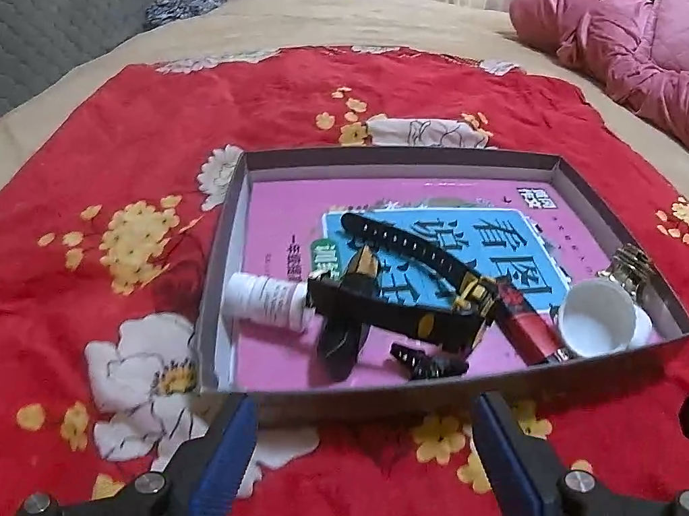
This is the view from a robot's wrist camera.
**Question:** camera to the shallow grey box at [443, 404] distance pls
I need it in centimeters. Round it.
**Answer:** 20 centimeters.

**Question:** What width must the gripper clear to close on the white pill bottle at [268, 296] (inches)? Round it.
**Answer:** 1 inch.

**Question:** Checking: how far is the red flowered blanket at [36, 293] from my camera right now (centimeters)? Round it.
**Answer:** 23 centimeters.

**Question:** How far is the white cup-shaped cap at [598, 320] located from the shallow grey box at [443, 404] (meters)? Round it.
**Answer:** 0.11 meters.

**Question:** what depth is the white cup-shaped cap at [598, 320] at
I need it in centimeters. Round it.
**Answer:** 22 centimeters.

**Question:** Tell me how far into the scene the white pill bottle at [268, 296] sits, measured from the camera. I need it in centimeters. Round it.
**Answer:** 22 centimeters.

